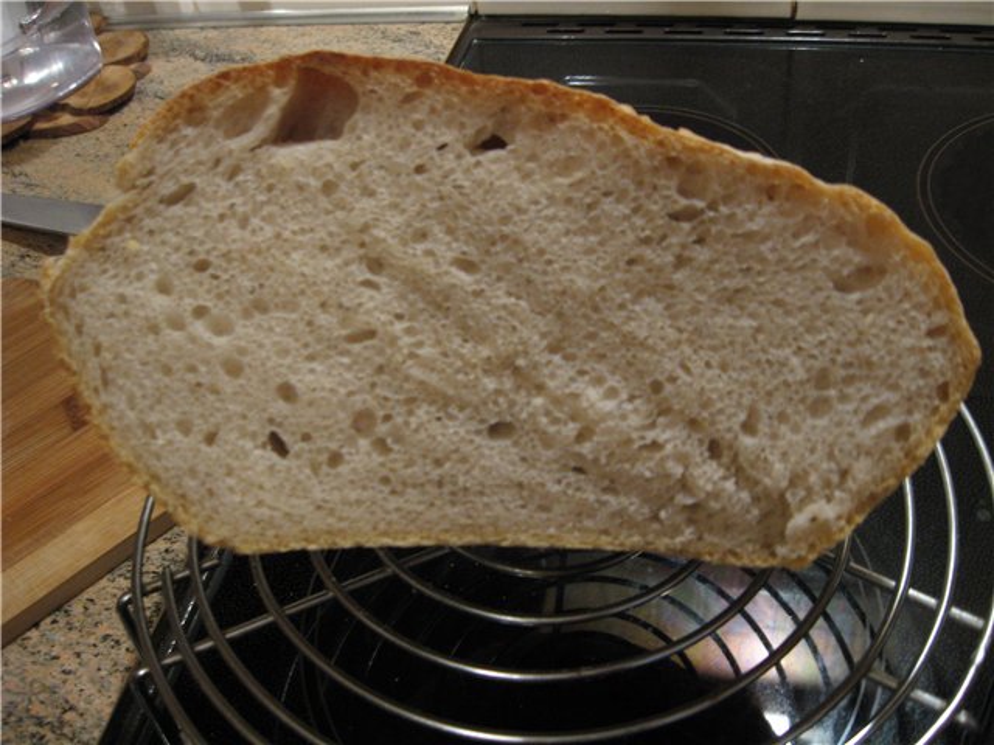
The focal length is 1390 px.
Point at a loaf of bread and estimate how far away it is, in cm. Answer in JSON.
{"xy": [494, 325], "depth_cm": 28.8}
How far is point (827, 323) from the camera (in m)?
0.28
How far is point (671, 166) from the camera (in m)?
0.27
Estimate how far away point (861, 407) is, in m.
0.28
